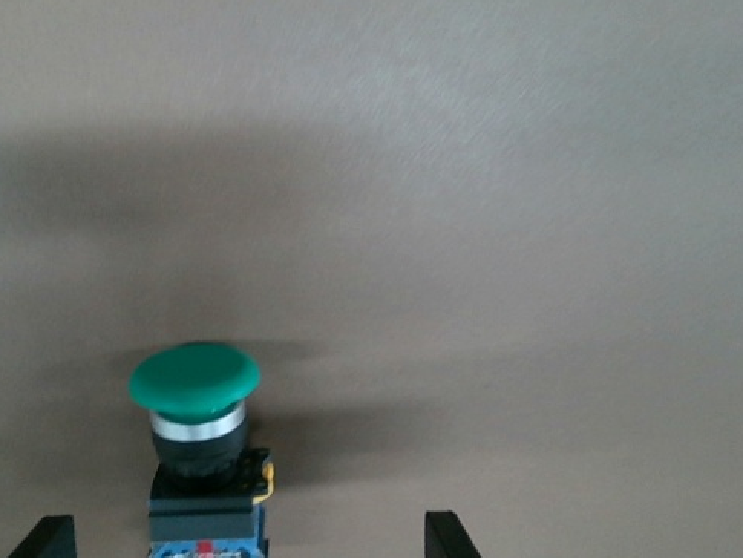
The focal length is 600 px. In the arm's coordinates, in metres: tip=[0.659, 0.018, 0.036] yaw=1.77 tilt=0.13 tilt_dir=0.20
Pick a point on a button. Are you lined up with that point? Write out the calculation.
Button: at (198, 459)
Going straight down, the gripper lands at: (254, 489)
Gap right in the picture ≈ -0.016 m
Gap up in the picture ≈ 0.011 m
Picture right, in the arm's axes = (cos(yaw), sin(yaw)) = (cos(1.77), sin(1.77)) = (-0.198, 0.980)
Picture up, in the arm's axes = (-sin(yaw), cos(yaw)) = (-0.980, -0.198)
Move = gap right × picture right + gap up × picture up = -0.016 × (-0.198, 0.980) + 0.011 × (-0.980, -0.198) = (-0.008, -0.018) m
New position = tip + move = (0.659, 0.018) + (-0.008, -0.018) = (0.651, 0.000) m
Distance to move = √((-0.008)² + (-0.018)²) = 0.01970 m
Lined up (within 0.02 m)? 0.01970 < 0.02, so yes
